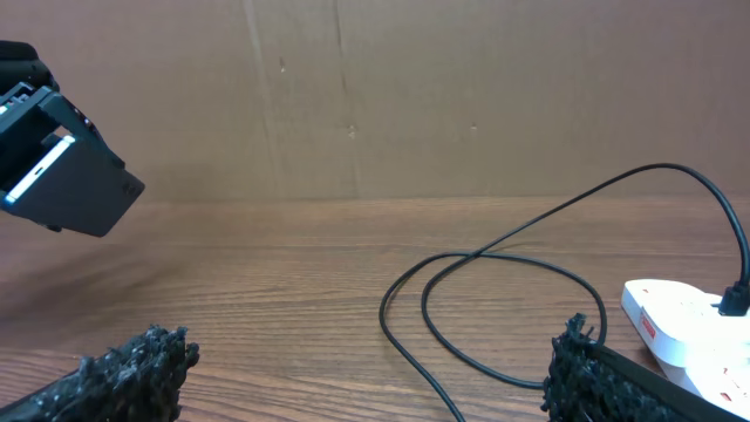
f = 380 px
Question: How far ahead of the fingertips, along the approach axis, is the connector? Measure in centimeters.
Answer: approx. 13.7 centimeters

Question: Side of the connector with respect to the end effector: left or right?
Answer: right

